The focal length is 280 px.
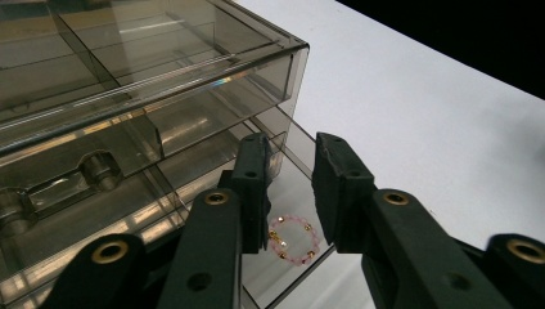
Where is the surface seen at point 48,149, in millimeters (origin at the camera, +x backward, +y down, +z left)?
(-80, -1, 65)

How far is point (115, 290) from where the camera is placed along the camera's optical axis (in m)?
0.05

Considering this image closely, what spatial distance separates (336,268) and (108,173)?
0.14m

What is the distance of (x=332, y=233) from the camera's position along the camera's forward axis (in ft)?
0.26

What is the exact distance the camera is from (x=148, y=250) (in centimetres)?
6.2

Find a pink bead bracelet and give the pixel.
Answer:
[291, 218]

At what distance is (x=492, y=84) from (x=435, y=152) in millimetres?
201

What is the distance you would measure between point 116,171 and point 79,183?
0.038 feet

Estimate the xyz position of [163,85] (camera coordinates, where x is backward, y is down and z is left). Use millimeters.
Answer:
(-98, -24, 38)

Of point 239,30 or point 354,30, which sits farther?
point 354,30

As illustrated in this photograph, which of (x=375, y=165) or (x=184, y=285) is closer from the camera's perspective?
(x=184, y=285)

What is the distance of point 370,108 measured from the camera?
28.7 cm

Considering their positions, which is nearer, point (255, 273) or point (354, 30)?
point (255, 273)

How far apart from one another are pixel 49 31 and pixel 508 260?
222 mm

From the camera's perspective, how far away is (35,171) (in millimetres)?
82

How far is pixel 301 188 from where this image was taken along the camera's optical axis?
205 mm

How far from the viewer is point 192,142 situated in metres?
0.12

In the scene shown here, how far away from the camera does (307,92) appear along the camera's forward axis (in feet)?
0.96
